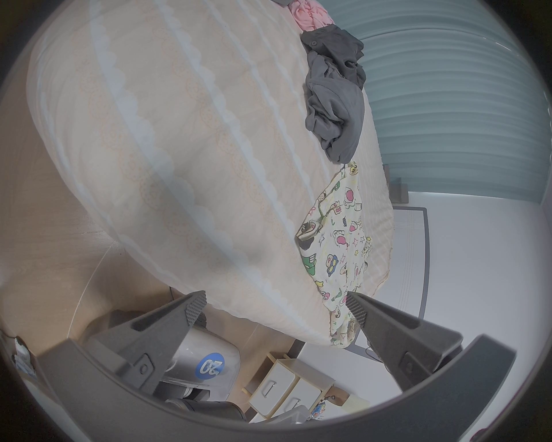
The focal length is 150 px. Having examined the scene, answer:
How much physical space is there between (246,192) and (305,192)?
0.361ft

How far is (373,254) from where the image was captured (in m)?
0.741

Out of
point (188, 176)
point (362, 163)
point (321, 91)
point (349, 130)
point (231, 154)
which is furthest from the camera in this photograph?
point (362, 163)

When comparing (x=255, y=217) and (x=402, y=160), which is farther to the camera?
(x=402, y=160)

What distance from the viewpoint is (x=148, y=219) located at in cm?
9.5

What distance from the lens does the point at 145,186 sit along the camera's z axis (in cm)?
8.9

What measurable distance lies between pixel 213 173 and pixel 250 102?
99mm

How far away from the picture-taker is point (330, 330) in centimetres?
40.1

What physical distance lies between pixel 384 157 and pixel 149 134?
1995 mm

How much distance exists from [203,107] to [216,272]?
0.521 ft

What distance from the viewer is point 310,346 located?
0.976 meters

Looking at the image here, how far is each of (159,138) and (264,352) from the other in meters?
1.202

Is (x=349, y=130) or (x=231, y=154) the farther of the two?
(x=349, y=130)

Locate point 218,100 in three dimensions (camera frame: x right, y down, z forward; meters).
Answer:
(-0.056, -0.117, 0.115)

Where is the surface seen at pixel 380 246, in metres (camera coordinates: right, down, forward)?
(0.635, 0.153, 0.786)

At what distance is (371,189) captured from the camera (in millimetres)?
653

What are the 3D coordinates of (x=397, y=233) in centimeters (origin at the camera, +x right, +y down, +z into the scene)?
(117.8, 11.3, 119.5)

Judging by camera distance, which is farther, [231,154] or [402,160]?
[402,160]

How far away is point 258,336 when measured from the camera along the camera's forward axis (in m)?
0.773

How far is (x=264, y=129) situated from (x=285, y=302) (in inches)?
9.72

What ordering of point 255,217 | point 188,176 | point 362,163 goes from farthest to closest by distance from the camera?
point 362,163, point 255,217, point 188,176

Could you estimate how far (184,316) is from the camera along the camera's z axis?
6.6 centimetres

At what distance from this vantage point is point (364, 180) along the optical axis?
53.8cm
